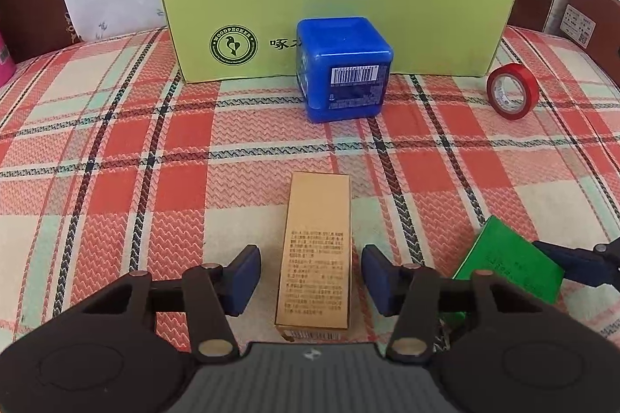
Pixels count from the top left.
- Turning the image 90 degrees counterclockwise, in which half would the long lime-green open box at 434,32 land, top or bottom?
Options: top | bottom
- top
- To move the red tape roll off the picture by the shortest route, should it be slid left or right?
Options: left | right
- right
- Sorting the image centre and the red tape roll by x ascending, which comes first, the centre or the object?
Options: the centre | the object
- the centre
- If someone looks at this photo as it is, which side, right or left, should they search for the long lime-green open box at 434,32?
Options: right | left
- right
